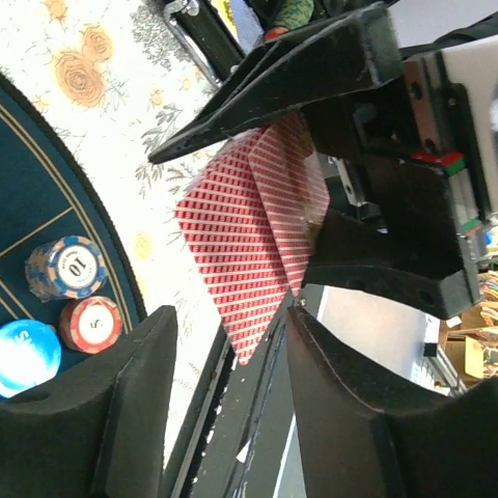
If this photo were flipped left-to-right, would the deck be to the left or right of the blue disc?
left
In a depth visualization where nearer surfaces are drawn brighter, which would appear brighter, the deck or the blue disc?
the deck
During a right-to-left gripper sweep in the camera's view, is the blue disc reached before or after the gripper's present spot?
after
Leaving out the nearer of the blue disc and the deck to the camera, is the deck the one left?
no
